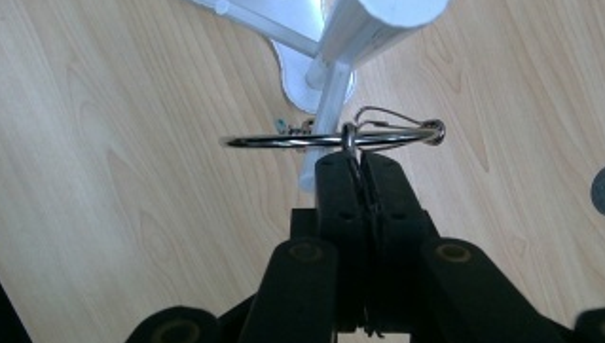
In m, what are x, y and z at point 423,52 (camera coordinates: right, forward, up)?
(0.099, 0.328, 0.097)

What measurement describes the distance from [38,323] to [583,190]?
1.557 feet

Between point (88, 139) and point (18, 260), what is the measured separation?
115 mm

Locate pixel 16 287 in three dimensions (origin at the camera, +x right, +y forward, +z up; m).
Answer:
(-0.232, 0.344, -0.094)

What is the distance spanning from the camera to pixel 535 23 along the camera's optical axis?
12.87 inches

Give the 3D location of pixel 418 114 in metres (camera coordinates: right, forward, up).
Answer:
(0.095, 0.334, 0.047)

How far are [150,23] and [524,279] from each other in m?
0.381

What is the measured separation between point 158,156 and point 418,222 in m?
0.290

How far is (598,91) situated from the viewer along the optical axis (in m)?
0.337

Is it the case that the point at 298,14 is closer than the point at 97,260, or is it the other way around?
the point at 298,14

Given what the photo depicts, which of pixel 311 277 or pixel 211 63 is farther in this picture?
pixel 211 63

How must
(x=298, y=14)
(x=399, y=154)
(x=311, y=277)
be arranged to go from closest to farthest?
(x=311, y=277), (x=298, y=14), (x=399, y=154)

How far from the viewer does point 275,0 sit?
31.5 centimetres

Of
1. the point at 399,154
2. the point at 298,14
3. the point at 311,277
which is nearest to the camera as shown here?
the point at 311,277

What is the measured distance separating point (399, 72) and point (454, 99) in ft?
0.168

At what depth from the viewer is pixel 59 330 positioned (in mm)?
351

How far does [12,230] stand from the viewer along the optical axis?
337 millimetres

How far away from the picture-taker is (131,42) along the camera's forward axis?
321 mm

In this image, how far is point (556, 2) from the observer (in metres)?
0.325

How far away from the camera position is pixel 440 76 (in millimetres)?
331

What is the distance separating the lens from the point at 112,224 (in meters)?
0.339

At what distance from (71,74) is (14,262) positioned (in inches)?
6.24

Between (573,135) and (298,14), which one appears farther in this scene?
(573,135)
